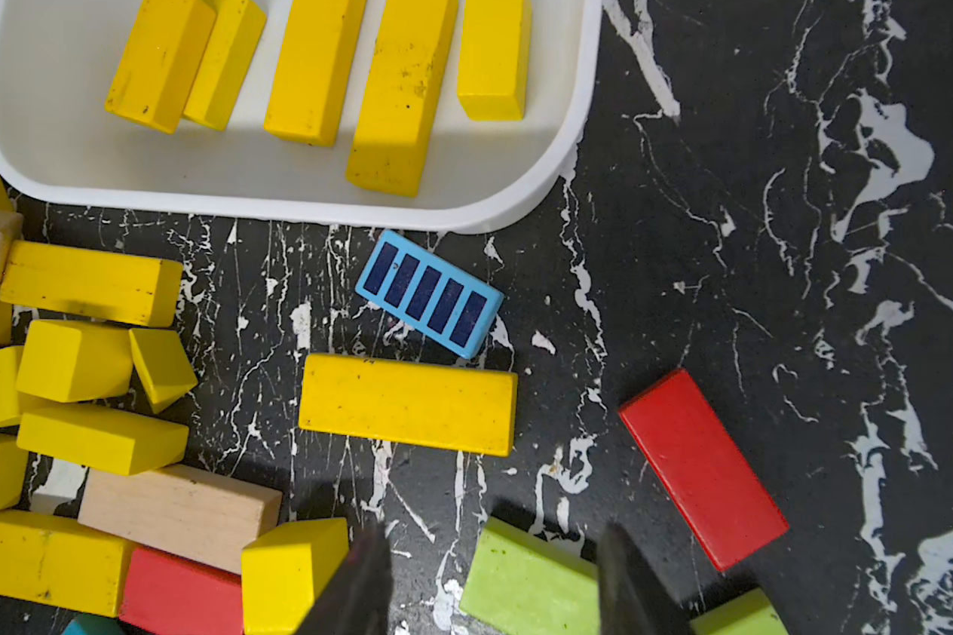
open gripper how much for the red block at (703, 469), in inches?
Probably around 1.1 in.

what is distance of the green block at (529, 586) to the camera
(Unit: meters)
Roughly 0.189 m from the viewpoint.

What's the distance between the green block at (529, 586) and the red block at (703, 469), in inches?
That's roughly 3.0 in.

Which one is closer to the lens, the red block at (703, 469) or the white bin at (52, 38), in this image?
Closer: the red block

